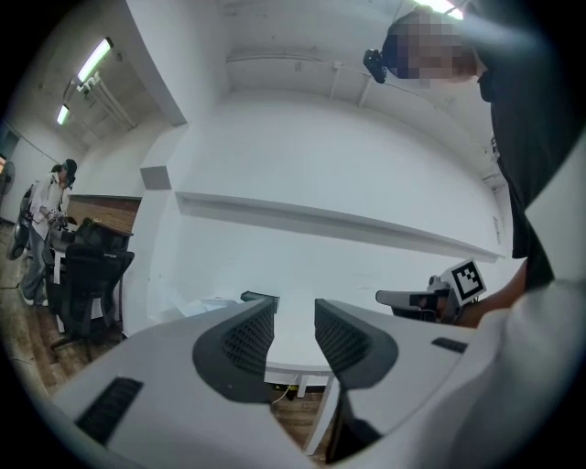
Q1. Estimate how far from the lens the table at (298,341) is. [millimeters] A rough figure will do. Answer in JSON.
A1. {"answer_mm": 869}

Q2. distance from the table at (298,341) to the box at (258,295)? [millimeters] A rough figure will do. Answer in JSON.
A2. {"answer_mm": 459}

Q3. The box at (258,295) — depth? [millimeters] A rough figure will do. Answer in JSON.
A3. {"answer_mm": 888}

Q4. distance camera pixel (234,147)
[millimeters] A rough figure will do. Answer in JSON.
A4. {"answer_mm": 1017}

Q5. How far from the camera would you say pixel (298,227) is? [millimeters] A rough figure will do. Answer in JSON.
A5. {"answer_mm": 1055}

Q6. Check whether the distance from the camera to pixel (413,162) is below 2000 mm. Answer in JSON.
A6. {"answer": true}

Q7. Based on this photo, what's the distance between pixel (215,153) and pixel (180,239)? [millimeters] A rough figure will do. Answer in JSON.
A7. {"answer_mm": 796}

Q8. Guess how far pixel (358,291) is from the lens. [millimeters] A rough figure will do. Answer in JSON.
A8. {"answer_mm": 973}

